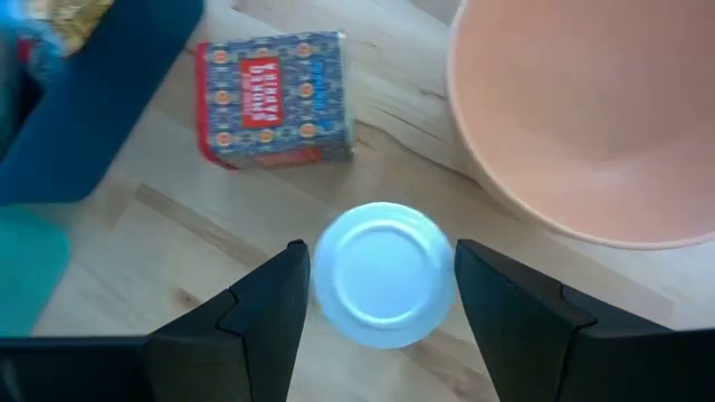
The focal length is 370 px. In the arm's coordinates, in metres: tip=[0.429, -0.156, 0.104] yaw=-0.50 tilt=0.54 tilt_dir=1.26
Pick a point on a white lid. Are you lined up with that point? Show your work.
White lid: at (383, 274)
Spot straight below the gripper: (389, 261)
Offset right in the picture ≈ -0.002 m
Offset up in the picture ≈ -0.005 m
Picture right, in the arm's axes = (cos(yaw), sin(yaw)) = (cos(-0.50), sin(-0.50)) = (0.878, -0.479)
Picture up, in the arm's axes = (-sin(yaw), cos(yaw)) = (0.479, 0.878)
Move = offset right * picture right + offset up * picture up = -0.002 * (0.878, -0.479) + (-0.005) * (0.479, 0.878) = (-0.004, -0.003) m
Goal = tip + move = (0.429, -0.156) + (-0.004, -0.003) = (0.425, -0.159) m
Length of the move = sqrt((-0.004)^2 + (-0.003)^2) = 0.005 m
Lined up (within 0.02 m)? 0.005 < 0.02, so yes
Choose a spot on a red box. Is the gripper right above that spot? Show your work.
Red box: at (274, 99)
Spot straight below the gripper: (389, 261)
Offset right in the picture ≈ -0.060 m
Offset up in the picture ≈ 0.083 m
Picture right, in the arm's axes = (cos(yaw), sin(yaw)) = (cos(-0.50), sin(-0.50)) = (0.878, -0.479)
Picture up, in the arm's axes = (-sin(yaw), cos(yaw)) = (0.479, 0.878)
Move = offset right * picture right + offset up * picture up = -0.060 * (0.878, -0.479) + 0.083 * (0.479, 0.878) = (-0.013, 0.102) m
Goal = tip + move = (0.429, -0.156) + (-0.013, 0.102) = (0.416, -0.054) m
Length of the move = sqrt((-0.013)^2 + 0.102^2) = 0.103 m
Lined up (within 0.02 m)? 0.103 >= 0.02, so no
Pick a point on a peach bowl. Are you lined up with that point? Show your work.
Peach bowl: at (591, 112)
Spot straight below the gripper: (389, 261)
Offset right in the picture ≈ 0.116 m
Offset up in the picture ≈ 0.085 m
Picture right, in the arm's axes = (cos(yaw), sin(yaw)) = (cos(-0.50), sin(-0.50)) = (0.878, -0.479)
Picture up, in the arm's axes = (-sin(yaw), cos(yaw)) = (0.479, 0.878)
Move = offset right * picture right + offset up * picture up = 0.116 * (0.878, -0.479) + 0.085 * (0.479, 0.878) = (0.143, 0.019) m
Goal = tip + move = (0.429, -0.156) + (0.143, 0.019) = (0.572, -0.137) m
Length of the move = sqrt(0.143^2 + 0.019^2) = 0.144 m
Lined up (within 0.02 m)? 0.144 >= 0.02, so no
